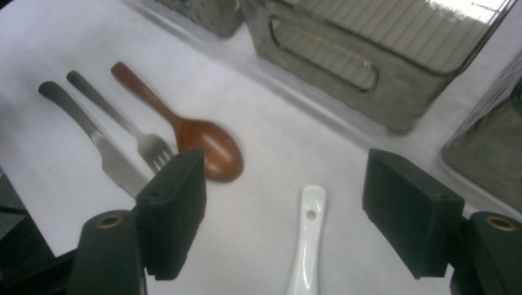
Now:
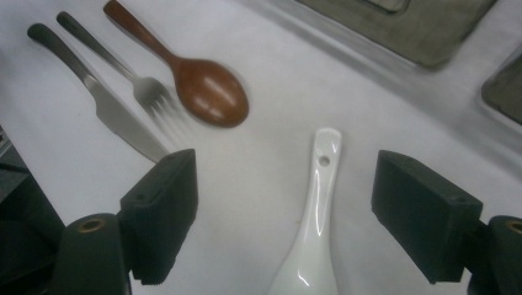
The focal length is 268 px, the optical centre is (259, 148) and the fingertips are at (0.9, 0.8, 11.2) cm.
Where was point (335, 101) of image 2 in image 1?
[319, 160]
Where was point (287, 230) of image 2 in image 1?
[279, 278]
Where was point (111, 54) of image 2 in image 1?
[117, 112]
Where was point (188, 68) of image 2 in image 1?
[189, 127]
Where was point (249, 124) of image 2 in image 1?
[244, 180]
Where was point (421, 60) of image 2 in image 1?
[391, 125]
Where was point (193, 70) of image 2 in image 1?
[194, 129]
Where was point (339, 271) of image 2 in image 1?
out of view
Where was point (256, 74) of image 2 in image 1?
[250, 133]
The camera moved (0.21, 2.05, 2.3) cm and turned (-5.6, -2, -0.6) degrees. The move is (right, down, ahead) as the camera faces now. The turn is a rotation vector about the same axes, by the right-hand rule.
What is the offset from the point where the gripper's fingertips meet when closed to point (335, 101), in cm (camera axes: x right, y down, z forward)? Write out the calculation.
Match in image 1: (319, 160)
Lens distortion: small
Without the rotation = (319, 160) rotated by (5.6, 2, 0.6) degrees = (329, 134)
Parallax in y = 134 − 101 = 33 px
Pixels from centre = 134 − 148 = -14 px
Depth = (focal length × move down − pixels from centre × move ahead) / parallax = (268 × 2.05 − (-14) × 2.3) / 33 = (549.4 − (-32.2)) / 33 = 581.6 / 33 = 17.6 cm
Right of the camera = (x − centre x) × depth / focal length = (335 − 259) × 17.6 / 268 = 5.0 cm
Down from the camera = (y − centre y) × depth / focal length = (101 − 148) × 17.6 / 268 = -3.1 cm
From the fingertips = (right, down, depth) − fingertips = (5.0, -3.1, 17.6) − (0.9, 0.8, 11.2) = (4.1, -3.9, 6.4) cm
Would closing now pinch that exact spot? no
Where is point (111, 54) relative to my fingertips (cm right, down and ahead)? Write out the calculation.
Match in image 1: (117, 112)
Lens distortion: small
Without the rotation = (117, 112) rotated by (5.6, 2, 0.6) degrees = (127, 84)
Parallax in y = 84 − 54 = 30 px
Pixels from centre = 84 − 148 = -64 px
Depth = (focal length × move down − pixels from centre × move ahead) / parallax = (268 × 2.05 − (-64) × 2.3) / 30 = (549.4 − (-147.2)) / 30 = 696.6 / 30 = 23.2 cm
Right of the camera ≈ -13.0 cm
Down from the camera ≈ -8.2 cm
From the fingertips = (right, down, depth) − fingertips = (-13.0, -8.2, 23.2) − (0.9, 0.8, 11.2) = (-13.9, -9.0, 12.0) cm
Would closing now pinch that exact spot? no
